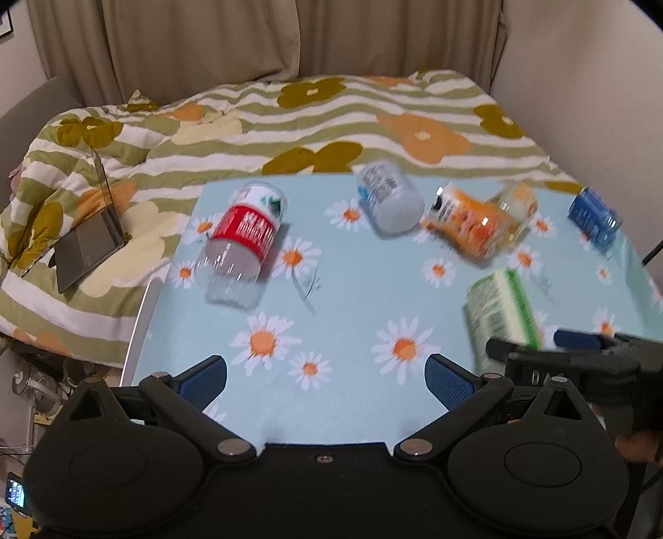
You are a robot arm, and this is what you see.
Along the camera's depth axis, how much farther is the spot at pixel <209, 90> than the spot at pixel <568, 320> (centimetres)? Format: JSON
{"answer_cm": 81.0}
Along the camera's depth axis, how much farther is the spot at pixel <373, 34> than the spot at pixel <558, 365> (centimetres)? Format: JSON
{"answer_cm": 92.3}
Along the camera's depth axis, how much farther is the spot at pixel <300, 211> than the spot at pixel <401, 210> (centimetres)? Format: JSON
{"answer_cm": 5.7}
Distance from the spot at pixel <568, 320> to the spot at pixel <558, 365> (centimetres)? Format: JSON
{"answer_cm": 20.8}
So how far away from us is the spot at pixel <254, 290> in this picture (centimetres)? Format: JSON
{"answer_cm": 32.1}
Please determine how far apart the spot at pixel <300, 211> and the spot at pixel <373, 34> are. [centimetres] Format: JSON
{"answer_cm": 130.1}
